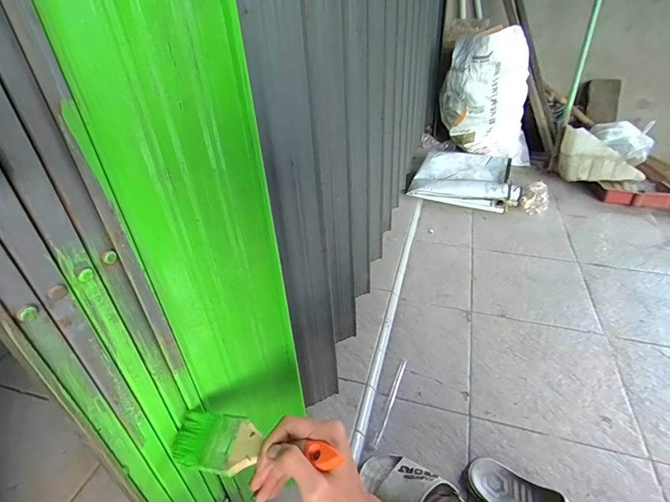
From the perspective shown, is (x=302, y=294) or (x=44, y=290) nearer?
(x=44, y=290)

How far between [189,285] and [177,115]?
5.77 inches

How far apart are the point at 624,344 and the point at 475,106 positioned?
997 mm

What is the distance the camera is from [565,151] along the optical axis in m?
1.401

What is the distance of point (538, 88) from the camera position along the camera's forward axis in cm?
156.7

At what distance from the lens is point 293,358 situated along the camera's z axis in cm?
44.0

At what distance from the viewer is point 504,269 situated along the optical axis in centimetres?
106.7

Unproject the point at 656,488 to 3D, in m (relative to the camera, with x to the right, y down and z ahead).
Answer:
(0.511, 0.378, 0.604)

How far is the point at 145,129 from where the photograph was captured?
262 mm

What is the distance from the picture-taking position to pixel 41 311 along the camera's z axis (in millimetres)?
242

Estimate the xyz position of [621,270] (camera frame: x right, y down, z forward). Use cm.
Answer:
(79.8, 5.3, 105.7)

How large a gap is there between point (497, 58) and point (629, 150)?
0.582m

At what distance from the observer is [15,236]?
0.221 m

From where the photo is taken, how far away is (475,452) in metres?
0.661

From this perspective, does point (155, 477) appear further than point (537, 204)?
No

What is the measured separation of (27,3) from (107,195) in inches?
4.42

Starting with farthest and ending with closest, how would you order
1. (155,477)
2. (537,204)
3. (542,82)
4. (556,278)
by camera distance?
(542,82) → (537,204) → (556,278) → (155,477)

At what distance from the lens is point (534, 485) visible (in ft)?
1.964

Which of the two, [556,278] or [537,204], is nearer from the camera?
[556,278]

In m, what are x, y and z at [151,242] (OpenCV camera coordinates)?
(-0.146, -0.007, 0.302)

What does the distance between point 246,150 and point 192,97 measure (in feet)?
0.174

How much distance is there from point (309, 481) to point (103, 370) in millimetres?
178

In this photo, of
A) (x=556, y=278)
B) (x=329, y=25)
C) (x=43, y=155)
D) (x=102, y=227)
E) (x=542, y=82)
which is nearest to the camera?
(x=43, y=155)
